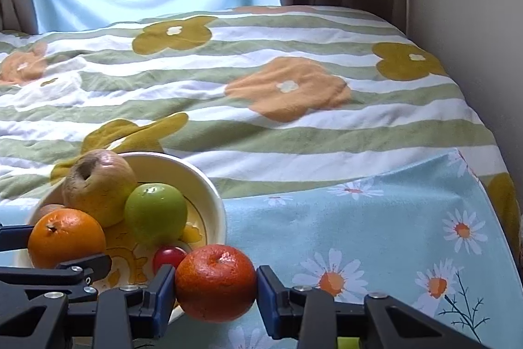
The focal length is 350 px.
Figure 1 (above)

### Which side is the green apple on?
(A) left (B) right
A

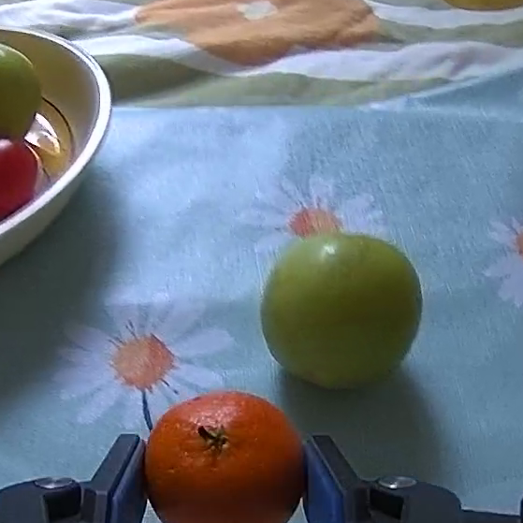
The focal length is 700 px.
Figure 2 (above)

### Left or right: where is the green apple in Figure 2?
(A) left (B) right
B

